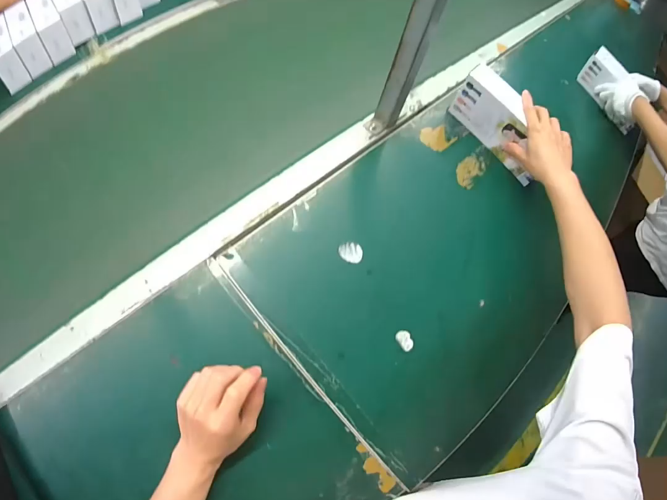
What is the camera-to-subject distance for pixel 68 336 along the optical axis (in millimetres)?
402

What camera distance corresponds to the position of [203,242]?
0.477 metres

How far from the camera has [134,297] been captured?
1.442 feet

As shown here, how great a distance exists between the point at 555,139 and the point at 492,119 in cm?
11.9

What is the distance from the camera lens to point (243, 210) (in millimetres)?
502

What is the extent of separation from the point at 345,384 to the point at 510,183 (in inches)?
16.86

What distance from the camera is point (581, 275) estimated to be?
14.91 inches

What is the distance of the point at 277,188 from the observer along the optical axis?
526mm

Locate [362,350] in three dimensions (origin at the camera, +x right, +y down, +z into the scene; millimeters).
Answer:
(38, 127, 473)

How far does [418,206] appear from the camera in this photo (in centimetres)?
55.4

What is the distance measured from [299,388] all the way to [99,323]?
0.876 feet

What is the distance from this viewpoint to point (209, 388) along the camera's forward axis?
13.46 inches

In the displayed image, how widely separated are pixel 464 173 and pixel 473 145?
67mm

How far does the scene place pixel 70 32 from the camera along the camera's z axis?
521 mm

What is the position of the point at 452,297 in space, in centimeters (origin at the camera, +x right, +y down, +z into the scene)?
(16.8, 6.7, 51.6)

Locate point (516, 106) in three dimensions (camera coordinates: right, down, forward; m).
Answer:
(0.309, -0.225, 0.545)
